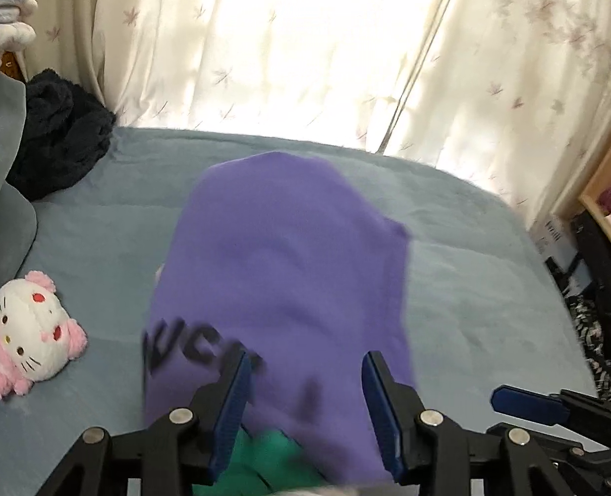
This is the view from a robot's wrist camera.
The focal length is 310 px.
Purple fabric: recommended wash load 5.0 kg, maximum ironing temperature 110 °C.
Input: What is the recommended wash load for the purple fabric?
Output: 5.0 kg
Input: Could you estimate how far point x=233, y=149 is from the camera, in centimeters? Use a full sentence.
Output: Along the camera's viewing axis, point x=233, y=149 is 81.1 cm out.
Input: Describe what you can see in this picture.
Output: A purple piece of fabric with dark lettering is spread over a blue-grey bed in front of pale curtains, with a white and pink plush toy to the left and dark gripper fingers in the foreground.
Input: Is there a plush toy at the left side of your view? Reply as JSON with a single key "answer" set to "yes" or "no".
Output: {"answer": "yes"}
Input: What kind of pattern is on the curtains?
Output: Scattered leaves
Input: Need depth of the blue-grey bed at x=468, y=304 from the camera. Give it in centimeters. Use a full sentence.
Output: The range from the camera to the blue-grey bed at x=468, y=304 is 61.0 cm.
